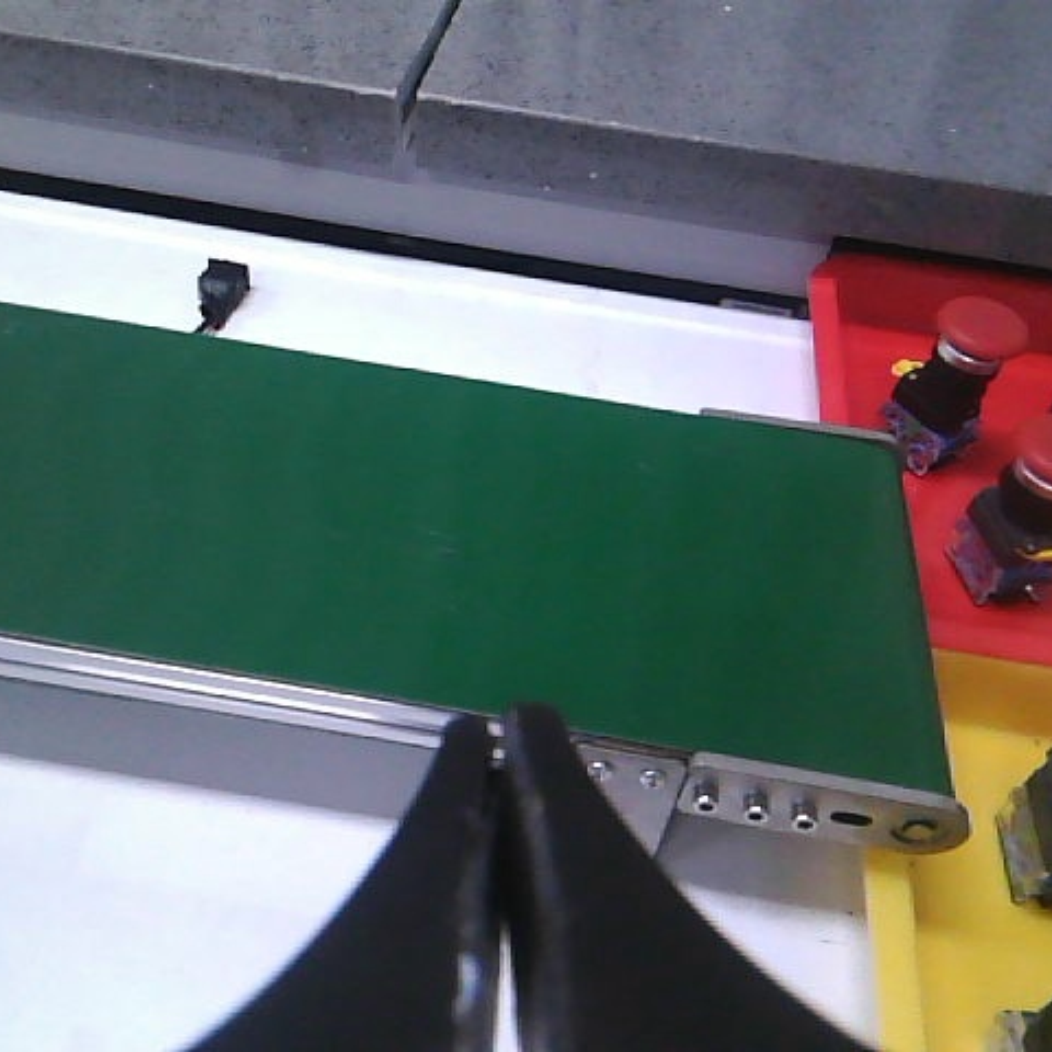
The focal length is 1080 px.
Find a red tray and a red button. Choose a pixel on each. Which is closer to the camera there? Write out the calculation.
Red tray: pixel (877, 305), depth ≈ 56.4 cm
Red button: pixel (978, 327), depth ≈ 45.0 cm
Compare the depths: 45.0 < 56.4
Closer: red button
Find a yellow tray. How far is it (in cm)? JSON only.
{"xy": [965, 954], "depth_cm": 34.7}
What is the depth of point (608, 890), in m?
0.077
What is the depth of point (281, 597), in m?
0.339
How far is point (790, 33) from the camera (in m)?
0.606
